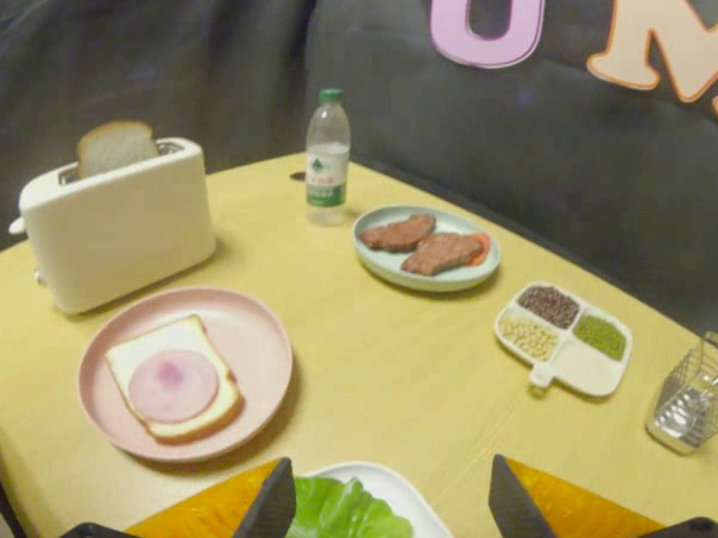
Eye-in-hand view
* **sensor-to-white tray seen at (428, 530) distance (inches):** 8.6
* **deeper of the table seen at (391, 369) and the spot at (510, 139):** spot at (510, 139)
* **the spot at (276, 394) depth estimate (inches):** 12.2
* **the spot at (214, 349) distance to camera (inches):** 13.4
